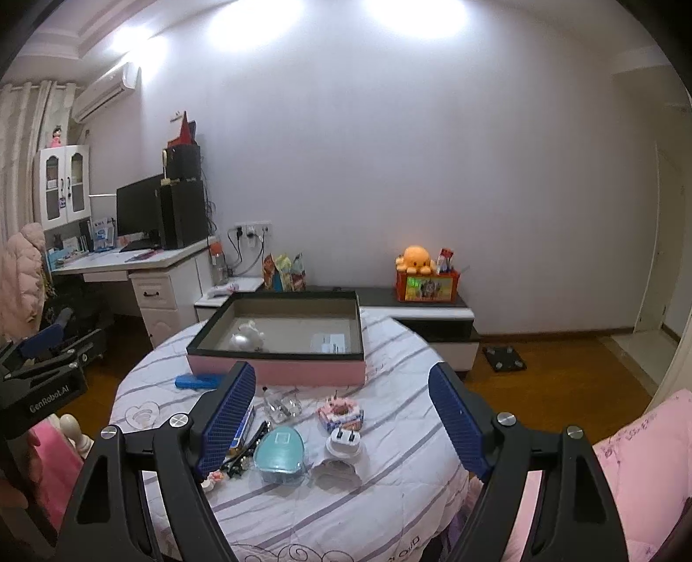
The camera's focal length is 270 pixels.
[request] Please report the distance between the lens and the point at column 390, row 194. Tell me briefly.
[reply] Looks like 117.6 centimeters.
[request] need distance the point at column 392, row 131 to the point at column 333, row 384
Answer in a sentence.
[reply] I'd say 113.5 centimeters.
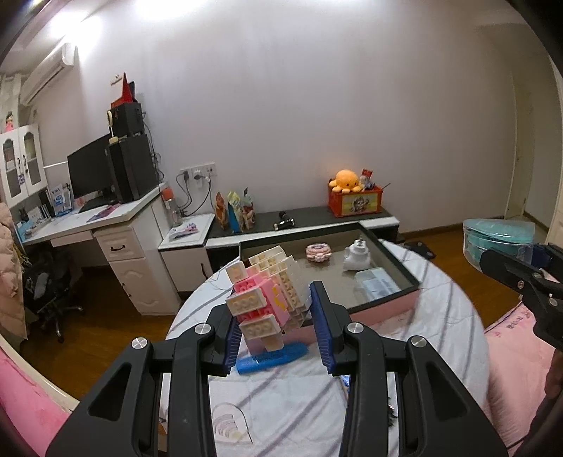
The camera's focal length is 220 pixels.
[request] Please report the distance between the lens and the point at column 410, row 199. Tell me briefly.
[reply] Looks like 127.8 centimeters.
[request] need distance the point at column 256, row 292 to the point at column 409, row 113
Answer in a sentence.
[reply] I'd say 142.2 centimeters.
